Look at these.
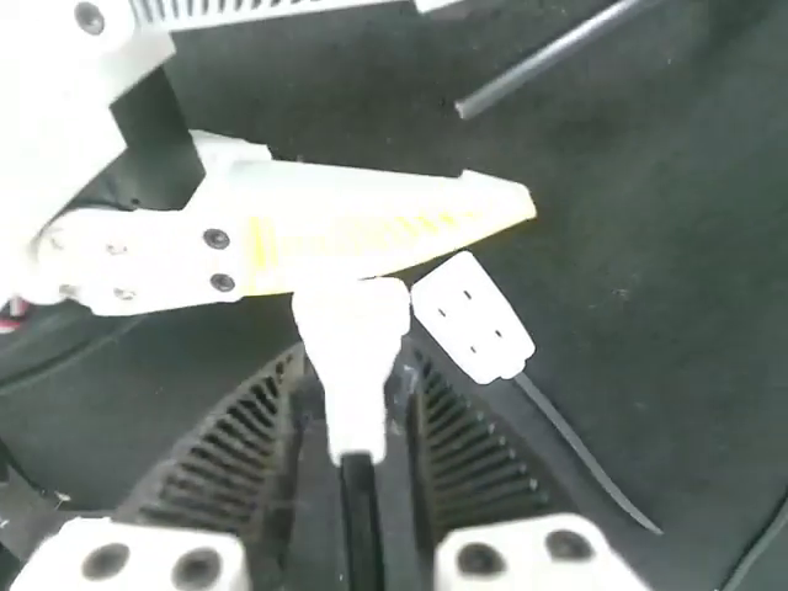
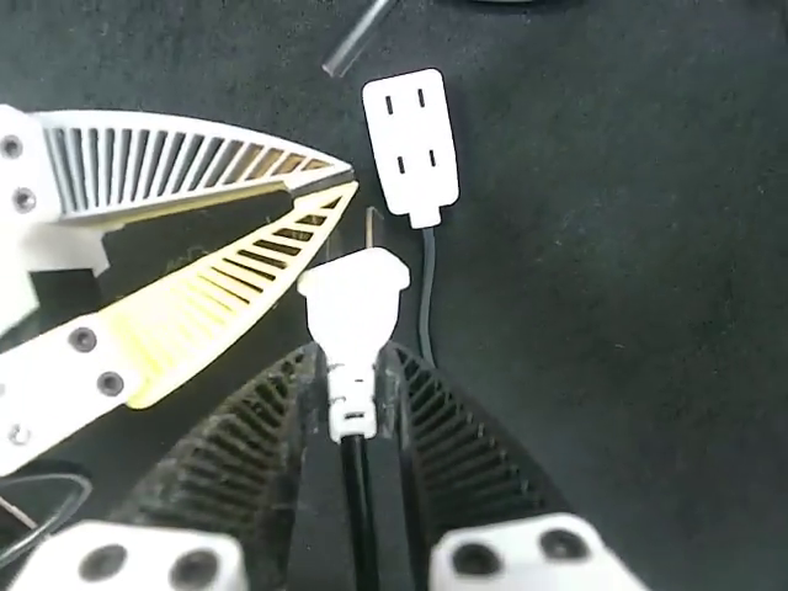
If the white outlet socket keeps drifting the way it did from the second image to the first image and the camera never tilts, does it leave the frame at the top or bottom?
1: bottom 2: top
1

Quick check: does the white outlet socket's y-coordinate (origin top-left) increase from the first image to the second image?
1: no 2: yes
1

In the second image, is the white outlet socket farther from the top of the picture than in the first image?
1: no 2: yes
1

